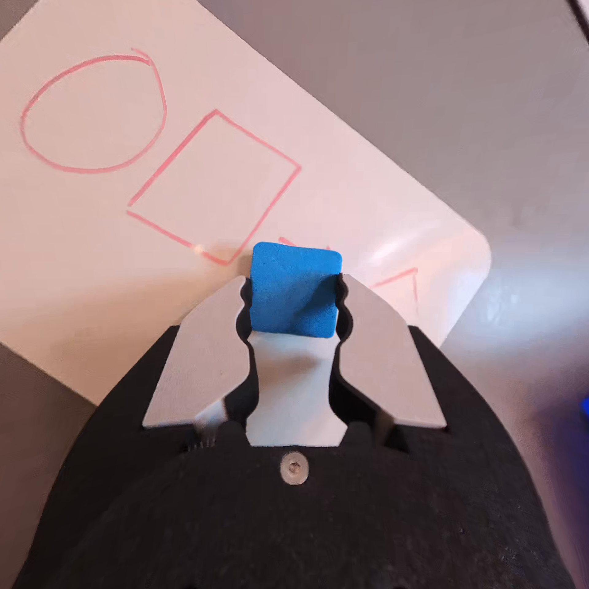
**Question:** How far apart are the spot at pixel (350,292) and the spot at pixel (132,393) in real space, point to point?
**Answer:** 8.7 cm

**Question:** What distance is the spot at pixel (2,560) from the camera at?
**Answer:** 13.9 cm

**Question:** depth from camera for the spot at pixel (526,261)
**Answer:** 17.4 cm

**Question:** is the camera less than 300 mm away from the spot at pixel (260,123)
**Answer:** Yes

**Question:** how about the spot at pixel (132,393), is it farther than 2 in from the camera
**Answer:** Yes

